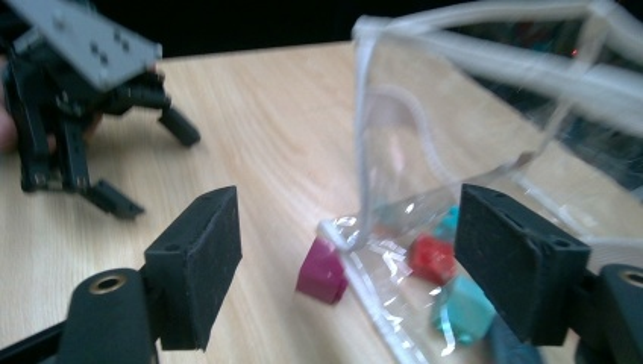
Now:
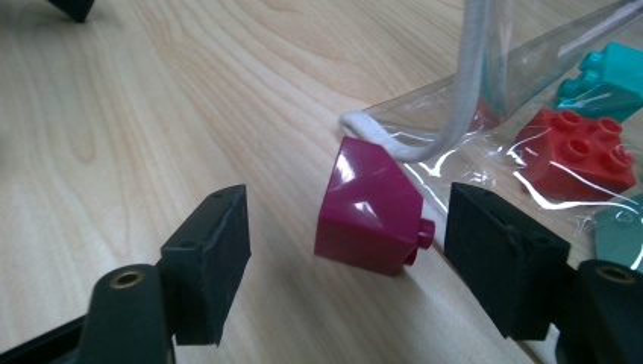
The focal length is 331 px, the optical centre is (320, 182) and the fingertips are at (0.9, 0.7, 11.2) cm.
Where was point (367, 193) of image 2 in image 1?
[322, 263]
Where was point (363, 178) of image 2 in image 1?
[323, 256]
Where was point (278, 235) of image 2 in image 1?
[278, 279]
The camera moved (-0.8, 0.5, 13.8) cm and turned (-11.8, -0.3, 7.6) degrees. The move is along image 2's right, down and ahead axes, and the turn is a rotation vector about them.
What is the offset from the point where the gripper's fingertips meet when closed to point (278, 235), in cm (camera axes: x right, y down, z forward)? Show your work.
Same point in image 1: (278, 279)
Lens distortion: small
With the camera's turn undone = (278, 279) rotated by (11.8, 0.3, -7.6) degrees = (290, 213)
Shift in y = 213 - 235 = -22 px
Pixels from centre = 213 - 182 = 31 px
Depth = (focal length * move down - pixels from centre * move ahead) / shift = (331 * 0.5 - 31 * 13.8) / (-22) = (165.5 - 427.8) / (-22) = -262.3 / (-22) = 11.9 cm
Right of the camera = (x - centre x) * depth / focal length = (278 - 320) * 11.9 / 331 = -1.5 cm
Down from the camera = (y - centre y) * depth / focal length = (235 - 182) * 11.9 / 331 = 1.9 cm
From the fingertips = (right, down, depth) - fingertips = (-1.5, 1.9, 11.9) - (0.9, 0.7, 11.2) = (-2.4, 1.2, 0.7) cm
Would the fingertips close on that exact spot? maybe
